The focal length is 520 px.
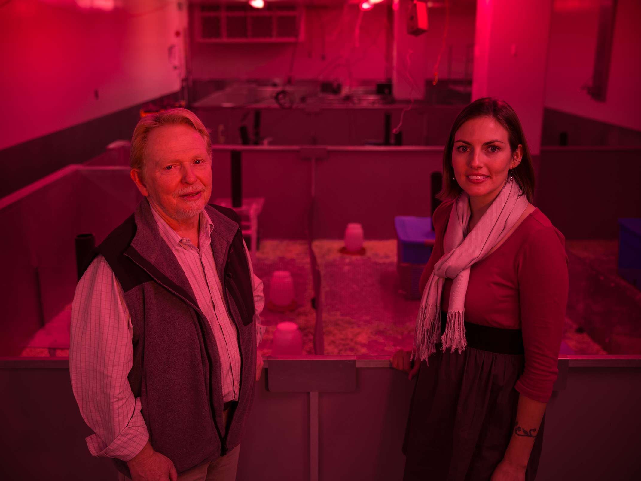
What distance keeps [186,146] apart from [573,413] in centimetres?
110

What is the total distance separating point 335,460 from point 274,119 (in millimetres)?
5015

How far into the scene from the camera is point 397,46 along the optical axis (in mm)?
8241

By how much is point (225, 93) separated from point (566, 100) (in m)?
4.93

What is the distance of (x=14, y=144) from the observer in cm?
389

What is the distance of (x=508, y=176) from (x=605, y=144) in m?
5.22

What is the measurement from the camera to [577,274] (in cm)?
256

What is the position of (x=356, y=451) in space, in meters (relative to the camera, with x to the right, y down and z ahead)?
(0.09, 0.55, 1.35)

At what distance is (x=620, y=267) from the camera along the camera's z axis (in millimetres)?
3352

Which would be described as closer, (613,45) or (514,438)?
(514,438)

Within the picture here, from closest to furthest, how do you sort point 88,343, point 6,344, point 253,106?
point 88,343
point 6,344
point 253,106

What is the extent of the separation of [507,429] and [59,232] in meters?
2.62

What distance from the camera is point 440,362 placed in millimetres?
1109

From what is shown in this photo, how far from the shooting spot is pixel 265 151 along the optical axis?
3958 millimetres

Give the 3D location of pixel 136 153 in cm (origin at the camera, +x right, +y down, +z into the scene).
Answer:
(-34, -16, 95)

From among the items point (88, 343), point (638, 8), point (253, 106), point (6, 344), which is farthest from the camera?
point (253, 106)

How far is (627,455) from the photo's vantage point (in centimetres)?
131

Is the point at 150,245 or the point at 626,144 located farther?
the point at 626,144

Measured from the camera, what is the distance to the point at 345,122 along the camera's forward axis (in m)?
5.89

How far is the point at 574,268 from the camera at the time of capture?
8.54ft

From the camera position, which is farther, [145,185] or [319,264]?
[319,264]

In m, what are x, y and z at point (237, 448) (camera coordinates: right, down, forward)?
(-0.18, 0.46, 1.13)

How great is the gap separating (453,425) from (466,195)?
19.4 inches
